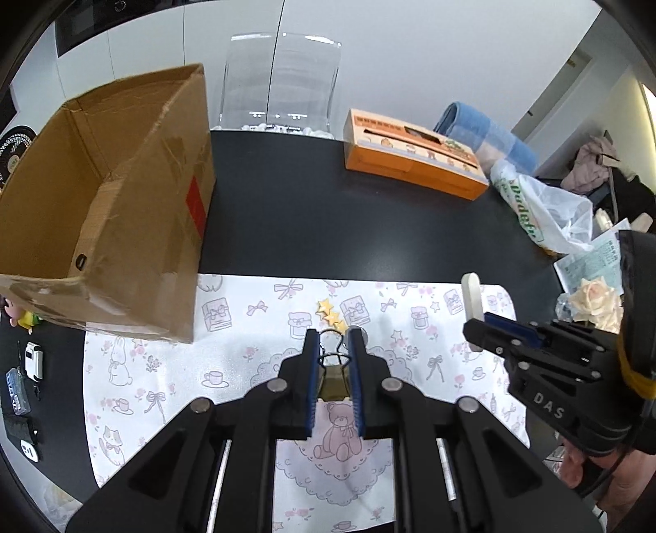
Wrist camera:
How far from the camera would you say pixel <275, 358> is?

309mm

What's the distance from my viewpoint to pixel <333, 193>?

440mm

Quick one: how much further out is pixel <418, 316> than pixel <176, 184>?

173mm

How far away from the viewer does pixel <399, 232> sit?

441mm

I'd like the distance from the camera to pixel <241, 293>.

331mm

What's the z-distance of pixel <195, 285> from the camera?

309mm

